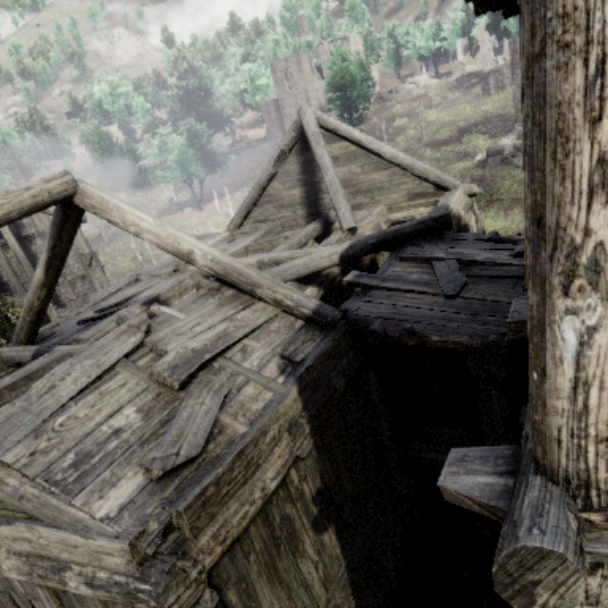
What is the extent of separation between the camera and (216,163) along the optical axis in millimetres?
64392

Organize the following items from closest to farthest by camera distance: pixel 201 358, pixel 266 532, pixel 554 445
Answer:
pixel 554 445
pixel 266 532
pixel 201 358

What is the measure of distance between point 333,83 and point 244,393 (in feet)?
199

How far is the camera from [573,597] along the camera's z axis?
1500 mm

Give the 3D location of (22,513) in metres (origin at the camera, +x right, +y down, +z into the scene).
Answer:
(-2.99, 2.26, 5.42)

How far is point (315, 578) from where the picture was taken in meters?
6.52

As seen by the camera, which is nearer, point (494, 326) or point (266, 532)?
point (266, 532)

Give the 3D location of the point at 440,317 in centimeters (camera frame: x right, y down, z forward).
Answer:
(224, 24, 811)

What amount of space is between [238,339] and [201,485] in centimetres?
257

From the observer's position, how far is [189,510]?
5060 millimetres

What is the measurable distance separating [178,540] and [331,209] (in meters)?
14.1

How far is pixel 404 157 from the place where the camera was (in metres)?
15.9

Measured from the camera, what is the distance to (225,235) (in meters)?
19.6

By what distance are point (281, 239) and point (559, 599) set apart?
14941mm

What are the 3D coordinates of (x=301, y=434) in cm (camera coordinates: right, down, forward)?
(-2, 178, 670)

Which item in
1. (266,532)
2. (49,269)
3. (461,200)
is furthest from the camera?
(461,200)

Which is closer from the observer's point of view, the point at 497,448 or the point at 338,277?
the point at 497,448

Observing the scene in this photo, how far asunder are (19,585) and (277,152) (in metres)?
14.5

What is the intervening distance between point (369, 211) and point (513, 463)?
48.1 ft

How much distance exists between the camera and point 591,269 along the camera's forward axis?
1.44 meters

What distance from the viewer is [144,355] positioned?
275 inches

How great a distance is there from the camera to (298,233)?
51.2 feet

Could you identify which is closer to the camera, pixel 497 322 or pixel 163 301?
pixel 497 322
